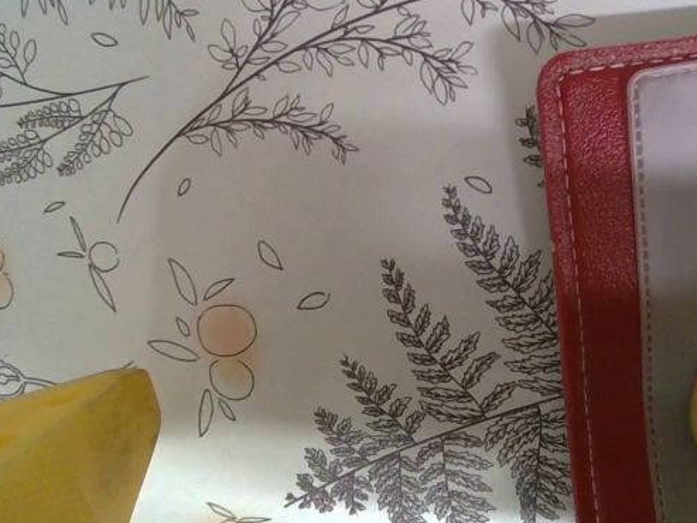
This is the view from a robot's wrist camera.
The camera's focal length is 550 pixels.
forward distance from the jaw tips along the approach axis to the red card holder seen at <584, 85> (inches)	0.7
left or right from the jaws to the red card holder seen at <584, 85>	right
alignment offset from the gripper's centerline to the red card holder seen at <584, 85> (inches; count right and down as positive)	1.0, -1.9
